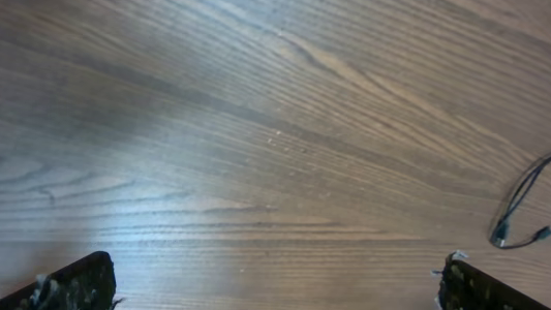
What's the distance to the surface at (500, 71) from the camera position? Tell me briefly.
About 38 cm from the camera.

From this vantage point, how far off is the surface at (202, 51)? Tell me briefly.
The surface at (202, 51) sits about 27 cm away.

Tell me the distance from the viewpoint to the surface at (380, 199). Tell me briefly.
About 40 cm.

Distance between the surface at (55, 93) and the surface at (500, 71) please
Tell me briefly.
The distance is about 44 cm.

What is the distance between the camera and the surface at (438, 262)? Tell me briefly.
About 49 cm from the camera.

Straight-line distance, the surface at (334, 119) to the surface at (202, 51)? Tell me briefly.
Close to 14 cm.

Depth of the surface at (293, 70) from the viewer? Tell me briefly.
Depth: 30 cm.

